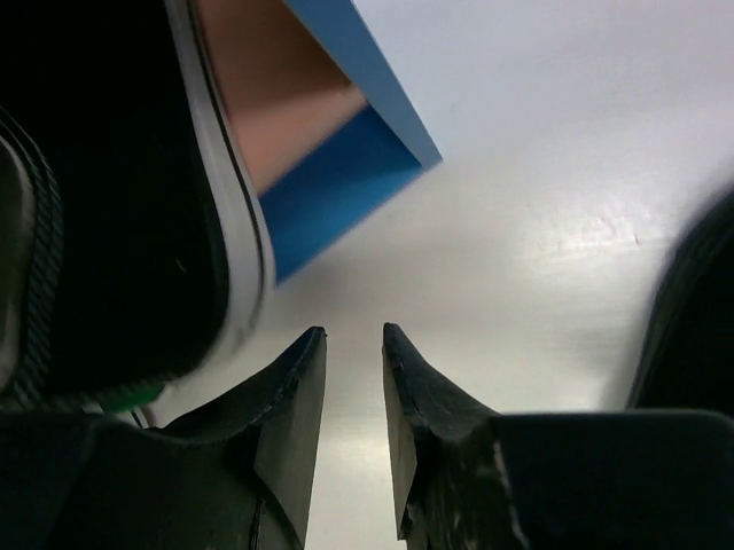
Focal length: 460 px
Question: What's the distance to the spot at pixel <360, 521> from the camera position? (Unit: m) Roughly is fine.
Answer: roughly 0.29 metres

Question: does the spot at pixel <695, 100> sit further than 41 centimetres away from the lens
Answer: no

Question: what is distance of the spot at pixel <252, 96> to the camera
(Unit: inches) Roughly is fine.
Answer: roughly 6 inches

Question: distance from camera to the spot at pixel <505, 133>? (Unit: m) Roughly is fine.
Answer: roughly 0.26 metres

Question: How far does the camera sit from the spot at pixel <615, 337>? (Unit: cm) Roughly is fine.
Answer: roughly 25 centimetres

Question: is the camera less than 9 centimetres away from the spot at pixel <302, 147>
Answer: no

